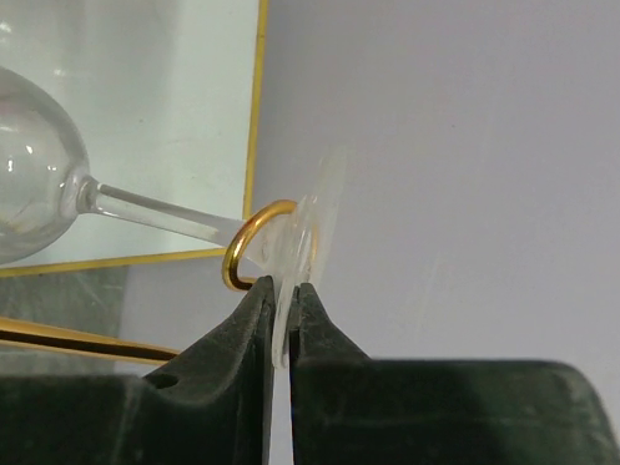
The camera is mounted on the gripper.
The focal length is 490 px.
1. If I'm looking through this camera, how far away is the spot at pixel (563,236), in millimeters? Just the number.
328
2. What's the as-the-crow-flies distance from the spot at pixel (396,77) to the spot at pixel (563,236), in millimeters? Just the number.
165
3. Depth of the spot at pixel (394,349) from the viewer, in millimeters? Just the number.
385
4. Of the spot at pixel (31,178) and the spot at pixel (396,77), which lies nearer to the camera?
spot at pixel (31,178)
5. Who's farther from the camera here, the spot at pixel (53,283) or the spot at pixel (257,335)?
spot at pixel (53,283)
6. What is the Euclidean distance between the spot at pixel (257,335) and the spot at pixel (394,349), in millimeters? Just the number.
306
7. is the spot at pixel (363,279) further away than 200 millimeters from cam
yep
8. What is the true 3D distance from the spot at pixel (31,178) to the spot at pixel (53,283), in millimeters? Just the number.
313
